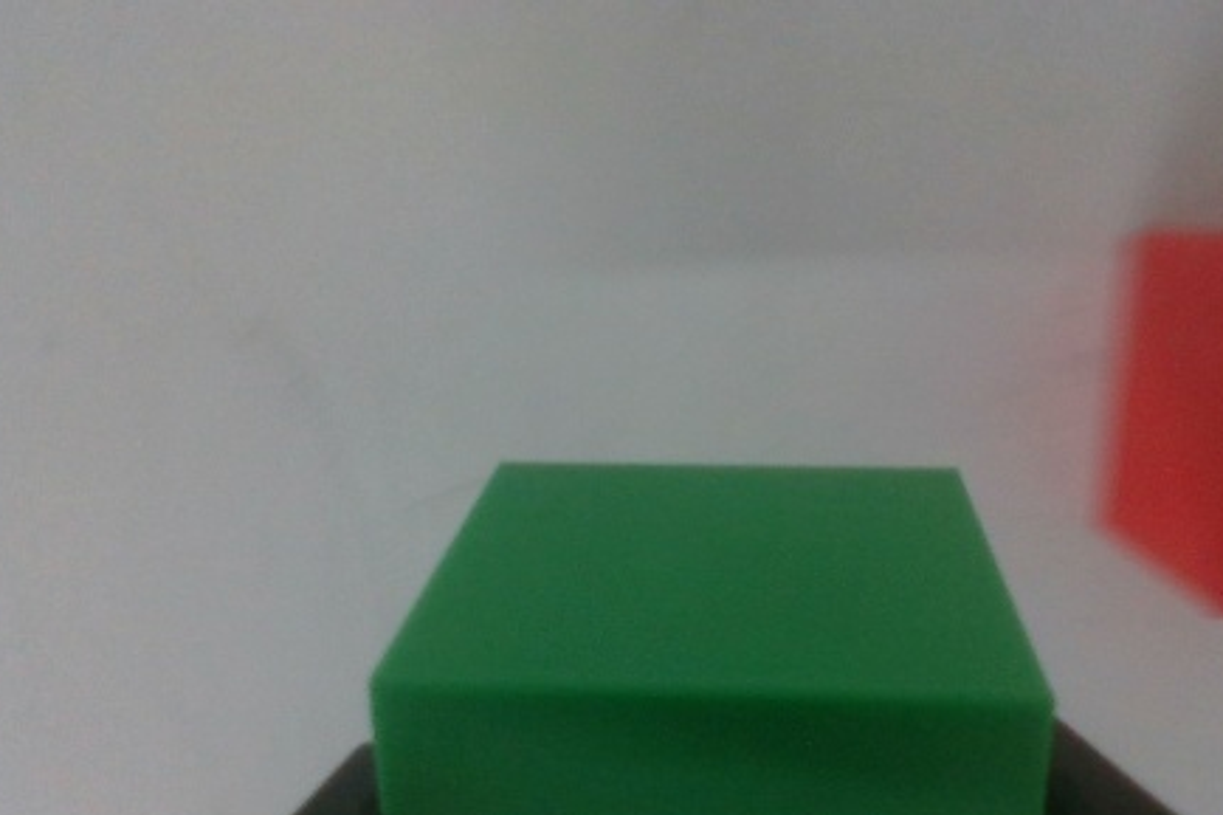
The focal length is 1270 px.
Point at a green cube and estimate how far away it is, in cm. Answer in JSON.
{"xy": [714, 706], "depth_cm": 9.7}
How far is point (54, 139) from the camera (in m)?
0.19
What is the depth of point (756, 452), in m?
0.21
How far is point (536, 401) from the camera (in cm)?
20.7
